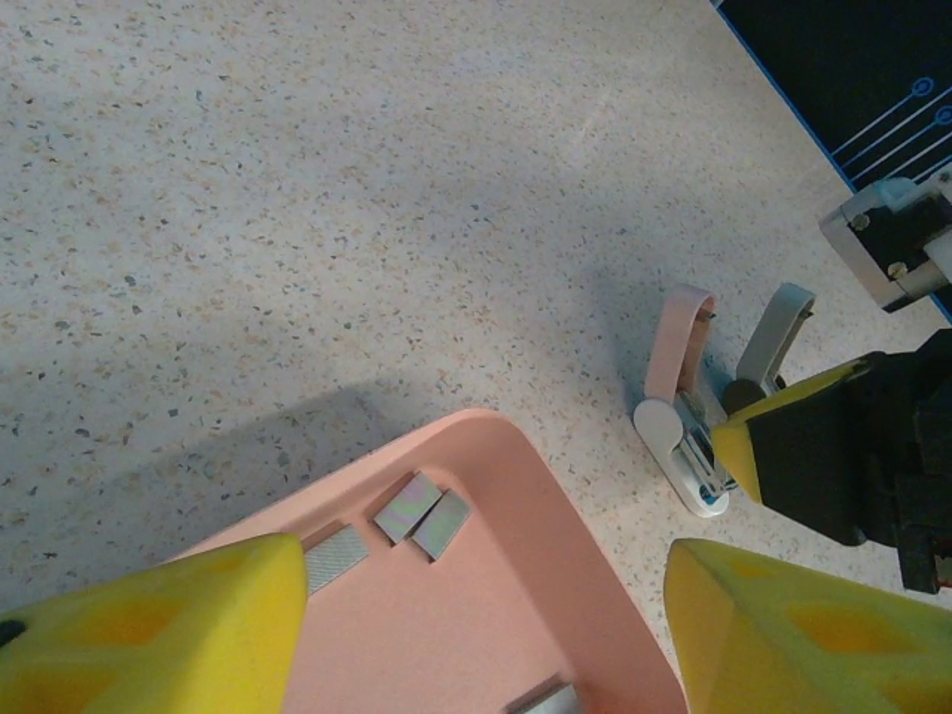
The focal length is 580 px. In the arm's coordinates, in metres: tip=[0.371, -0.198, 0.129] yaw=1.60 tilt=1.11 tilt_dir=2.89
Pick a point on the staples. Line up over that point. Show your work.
Staples: at (441, 525)
Where the gripper would land: (306, 640)
Offset right in the picture ≈ 0.041 m
Offset up in the picture ≈ 0.041 m
Picture right, in the arm's axes = (cos(yaw), sin(yaw)) = (cos(1.60), sin(1.60)) = (-0.029, 1.000)
Picture up, in the arm's axes = (-sin(yaw), cos(yaw)) = (-1.000, -0.029)
Move = offset right · picture right + offset up · picture up = 0.041 · (-0.029, 1.000) + 0.041 · (-1.000, -0.029) = (-0.042, 0.040) m
Target = tip + move = (0.371, -0.198) + (-0.042, 0.040) = (0.329, -0.158) m
Distance to move = √((-0.042)² + 0.040²) = 0.058 m
Lined up to begin with (within 0.02 m)? 0.058 ≥ 0.02, so no
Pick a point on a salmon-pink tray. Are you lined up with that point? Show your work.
Salmon-pink tray: at (513, 588)
Where the gripper would land: (306, 640)
Offset right in the picture ≈ 0.075 m
Offset up in the picture ≈ 0.023 m
Picture right, in the arm's axes = (cos(yaw), sin(yaw)) = (cos(1.60), sin(1.60)) = (-0.029, 1.000)
Picture up, in the arm's axes = (-sin(yaw), cos(yaw)) = (-1.000, -0.029)
Move = offset right · picture right + offset up · picture up = 0.075 · (-0.029, 1.000) + 0.023 · (-1.000, -0.029) = (-0.025, 0.074) m
Target = tip + move = (0.371, -0.198) + (-0.025, 0.074) = (0.346, -0.124) m
Distance to move = √((-0.025)² + 0.074²) = 0.078 m
Lined up (within 0.02 m)? 0.078 ≥ 0.02, so no
